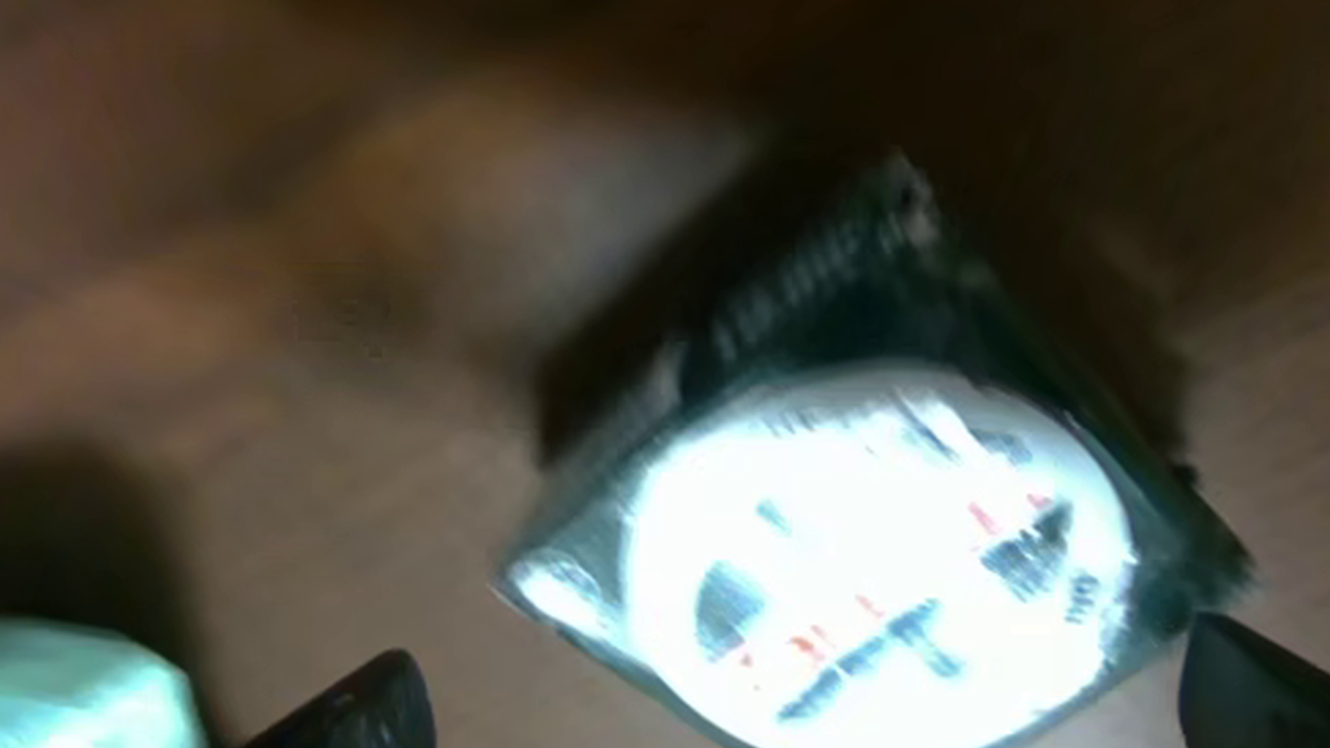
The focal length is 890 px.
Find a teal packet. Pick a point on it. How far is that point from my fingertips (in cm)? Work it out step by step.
Where the fingertips would meet: at (782, 717), depth ≈ 9.5 cm
Teal packet: at (875, 544), depth ≈ 9.5 cm
Ahead = object depth - fingertip depth = 9.5 - 9.5 = 0.0 cm
Right of the fingertips ≈ 1.0 cm
Down from the fingertips ≈ -1.8 cm
Distance = √(ahead² + right² + down²) = √(0.0² + 1.0² + (-1.8)²) = 2.1 cm
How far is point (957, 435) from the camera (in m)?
0.090
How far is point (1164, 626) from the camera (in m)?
0.102
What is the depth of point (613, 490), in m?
0.095
